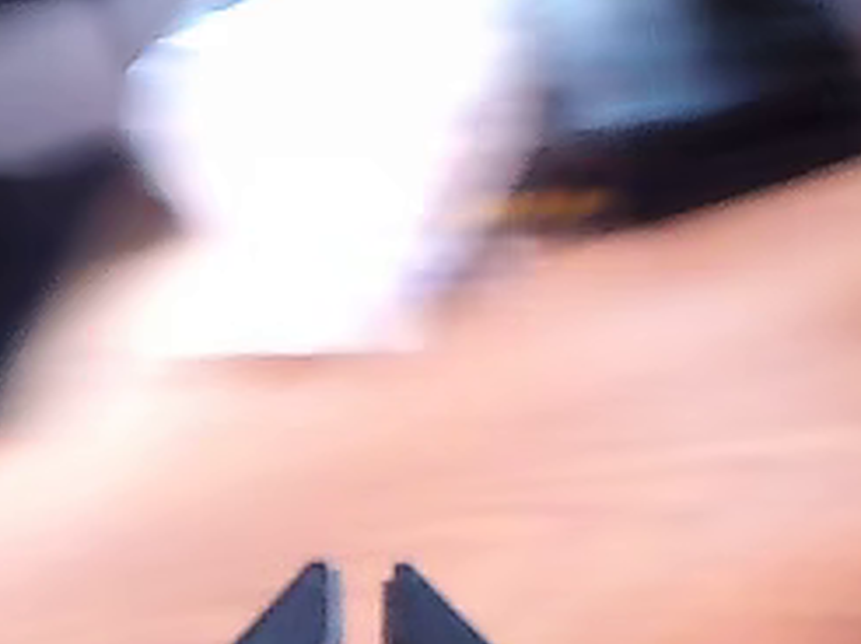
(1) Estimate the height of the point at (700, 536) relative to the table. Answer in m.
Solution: 0.000 m
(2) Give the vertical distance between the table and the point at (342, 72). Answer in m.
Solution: 0.047 m
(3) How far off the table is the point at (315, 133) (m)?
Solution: 0.036 m
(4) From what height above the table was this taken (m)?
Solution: 0.227 m
